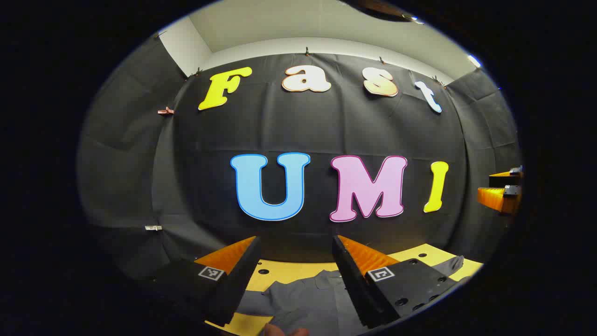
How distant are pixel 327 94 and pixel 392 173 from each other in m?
0.50

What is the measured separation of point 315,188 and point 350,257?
0.49 meters

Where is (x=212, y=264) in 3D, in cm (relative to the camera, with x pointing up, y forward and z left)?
(-7.6, 7.4, 6.1)

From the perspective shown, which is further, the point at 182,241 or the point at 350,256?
the point at 182,241

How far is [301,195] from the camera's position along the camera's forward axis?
0.58 m

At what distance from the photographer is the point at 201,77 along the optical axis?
1.995 ft

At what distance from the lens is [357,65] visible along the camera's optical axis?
1.988 ft

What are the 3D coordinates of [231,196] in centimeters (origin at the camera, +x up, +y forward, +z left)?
(-12.1, 59.2, 29.1)

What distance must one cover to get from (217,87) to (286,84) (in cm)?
38.8

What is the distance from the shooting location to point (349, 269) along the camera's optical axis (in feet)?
0.25

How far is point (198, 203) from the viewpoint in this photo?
1.963 feet

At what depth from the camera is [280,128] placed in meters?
0.59

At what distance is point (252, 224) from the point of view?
602 millimetres

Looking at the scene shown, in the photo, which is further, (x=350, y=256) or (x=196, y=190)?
(x=196, y=190)

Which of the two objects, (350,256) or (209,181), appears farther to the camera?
(209,181)

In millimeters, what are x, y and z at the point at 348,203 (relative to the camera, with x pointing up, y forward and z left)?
(-146, 560, -199)

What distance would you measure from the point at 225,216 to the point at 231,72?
0.89 m

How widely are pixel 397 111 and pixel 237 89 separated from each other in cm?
80.8

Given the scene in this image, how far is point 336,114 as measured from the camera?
59.7 cm

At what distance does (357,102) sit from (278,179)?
533 millimetres

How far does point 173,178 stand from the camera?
1.876 ft
